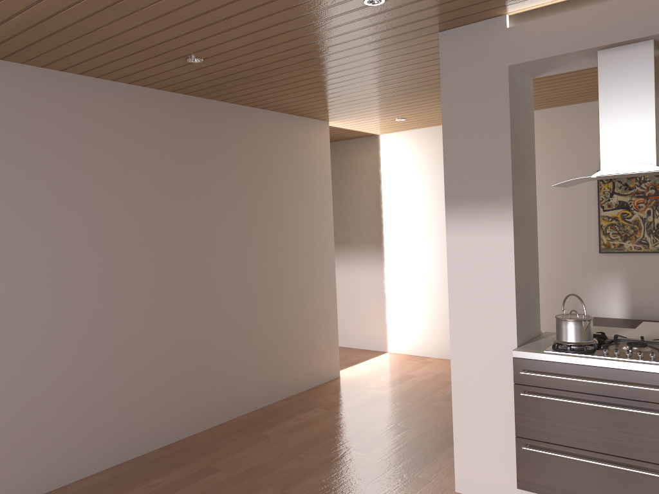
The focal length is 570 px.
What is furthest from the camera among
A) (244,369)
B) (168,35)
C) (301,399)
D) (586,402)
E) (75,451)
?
(301,399)

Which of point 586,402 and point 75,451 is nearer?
point 586,402

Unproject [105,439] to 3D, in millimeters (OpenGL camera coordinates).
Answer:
(-1548, -1329, -3949)

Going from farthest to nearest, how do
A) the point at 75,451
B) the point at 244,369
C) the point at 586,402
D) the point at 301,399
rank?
the point at 301,399 → the point at 244,369 → the point at 75,451 → the point at 586,402

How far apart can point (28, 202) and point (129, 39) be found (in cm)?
122

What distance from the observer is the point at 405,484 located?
3.53 m

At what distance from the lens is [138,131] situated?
4175mm

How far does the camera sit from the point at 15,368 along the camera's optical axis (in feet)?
11.4

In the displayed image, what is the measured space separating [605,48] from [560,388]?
1.71 metres

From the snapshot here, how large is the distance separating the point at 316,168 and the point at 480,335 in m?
3.04

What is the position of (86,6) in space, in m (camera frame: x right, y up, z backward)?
(-1.15, 1.14, -2.70)

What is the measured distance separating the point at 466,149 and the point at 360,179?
13.2 ft

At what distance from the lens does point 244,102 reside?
489 cm

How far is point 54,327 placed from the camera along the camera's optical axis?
3.68m

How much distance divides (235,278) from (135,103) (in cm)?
164

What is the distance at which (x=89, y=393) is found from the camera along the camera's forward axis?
3859 millimetres

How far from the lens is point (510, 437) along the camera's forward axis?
3170 millimetres

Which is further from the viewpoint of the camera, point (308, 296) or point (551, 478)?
point (308, 296)

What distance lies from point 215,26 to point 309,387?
12.2 ft

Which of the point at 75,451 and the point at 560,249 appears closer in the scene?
the point at 75,451

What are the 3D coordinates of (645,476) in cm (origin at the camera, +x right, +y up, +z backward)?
(149, -109, -269)

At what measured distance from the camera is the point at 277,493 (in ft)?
11.4

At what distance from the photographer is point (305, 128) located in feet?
18.6
